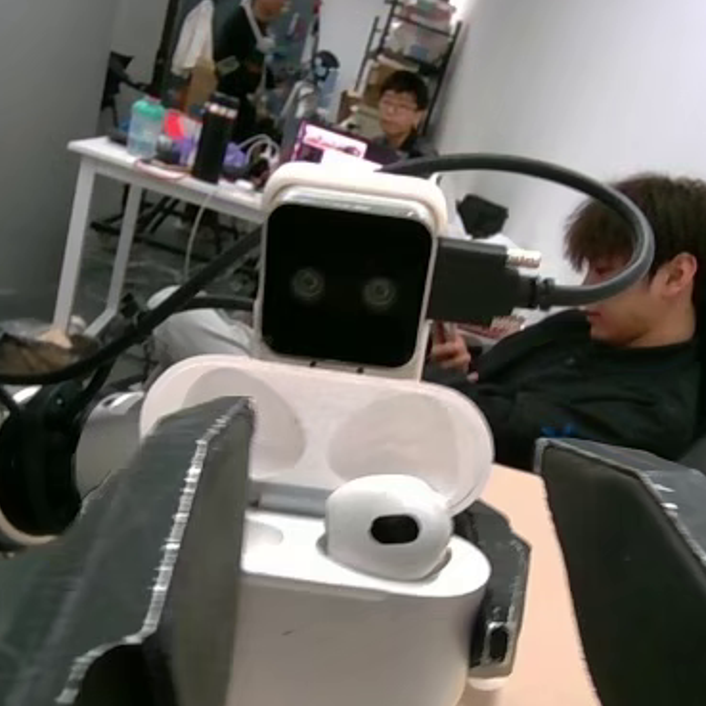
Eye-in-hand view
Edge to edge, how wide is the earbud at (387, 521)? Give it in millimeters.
20 mm

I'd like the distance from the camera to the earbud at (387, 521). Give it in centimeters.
11.6 cm

